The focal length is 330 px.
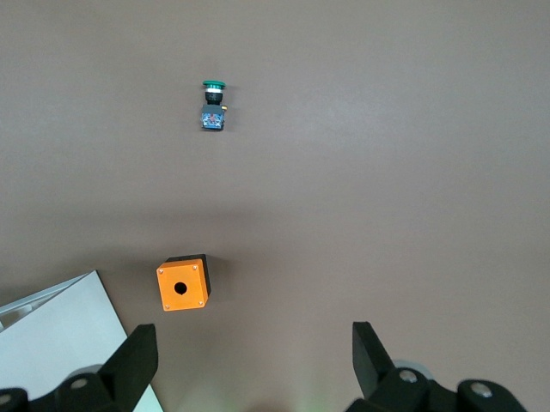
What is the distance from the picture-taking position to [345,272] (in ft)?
2.068

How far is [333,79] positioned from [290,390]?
606 mm

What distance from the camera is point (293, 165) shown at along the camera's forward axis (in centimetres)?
59.8

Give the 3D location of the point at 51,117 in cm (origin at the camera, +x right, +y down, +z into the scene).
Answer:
(-40.0, -16.0, 58.3)

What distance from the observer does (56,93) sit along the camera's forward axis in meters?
0.577

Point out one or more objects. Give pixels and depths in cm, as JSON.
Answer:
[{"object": "orange box", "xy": [182, 286], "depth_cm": 58.0}]

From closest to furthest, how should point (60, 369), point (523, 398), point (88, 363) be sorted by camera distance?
1. point (60, 369)
2. point (88, 363)
3. point (523, 398)

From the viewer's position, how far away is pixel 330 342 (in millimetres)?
654

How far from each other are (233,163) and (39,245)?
1.314ft

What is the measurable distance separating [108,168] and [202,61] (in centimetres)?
25.5

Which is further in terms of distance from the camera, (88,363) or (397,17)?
(397,17)

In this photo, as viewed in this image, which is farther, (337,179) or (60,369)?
(337,179)

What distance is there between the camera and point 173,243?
24.47 inches

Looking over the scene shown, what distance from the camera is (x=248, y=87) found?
0.576 meters

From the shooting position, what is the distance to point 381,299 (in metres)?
0.639

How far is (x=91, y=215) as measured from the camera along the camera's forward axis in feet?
2.011

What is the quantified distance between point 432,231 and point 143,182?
541 mm

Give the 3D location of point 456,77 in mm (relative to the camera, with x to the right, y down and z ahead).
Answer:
(312, -225, 572)
